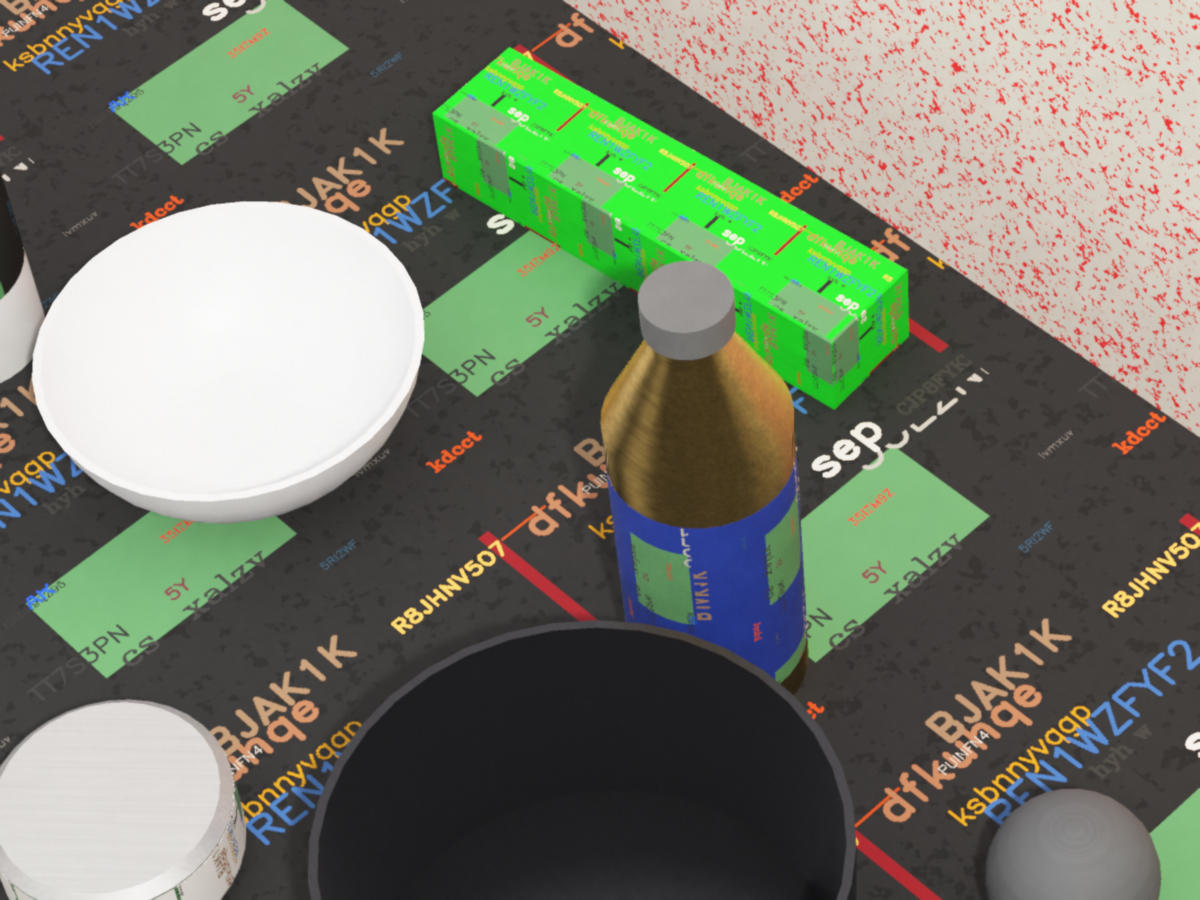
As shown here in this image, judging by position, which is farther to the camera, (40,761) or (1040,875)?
(40,761)

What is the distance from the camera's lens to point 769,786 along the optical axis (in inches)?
45.52

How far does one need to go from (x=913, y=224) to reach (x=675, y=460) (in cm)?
50.3

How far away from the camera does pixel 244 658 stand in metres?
1.254

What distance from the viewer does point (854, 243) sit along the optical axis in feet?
4.276

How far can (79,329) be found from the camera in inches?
51.61

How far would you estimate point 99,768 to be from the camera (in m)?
1.186

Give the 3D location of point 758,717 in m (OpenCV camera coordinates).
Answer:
(0.051, 0.087, 1.132)

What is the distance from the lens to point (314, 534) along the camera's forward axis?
50.67 inches

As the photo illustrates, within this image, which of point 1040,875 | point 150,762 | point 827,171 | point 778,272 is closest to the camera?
point 1040,875

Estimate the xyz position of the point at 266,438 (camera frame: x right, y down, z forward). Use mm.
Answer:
(-125, -4, 1313)

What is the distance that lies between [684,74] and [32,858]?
0.636 meters

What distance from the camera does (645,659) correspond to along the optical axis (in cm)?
114.0

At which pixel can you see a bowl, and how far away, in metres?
(230, 360), 1.338 metres

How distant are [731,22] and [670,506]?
0.529 meters

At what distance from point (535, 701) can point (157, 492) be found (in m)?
0.172

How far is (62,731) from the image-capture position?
3.926 ft

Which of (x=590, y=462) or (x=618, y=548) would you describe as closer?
(x=618, y=548)

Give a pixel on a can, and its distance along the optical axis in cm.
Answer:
(119,808), 117.5 cm
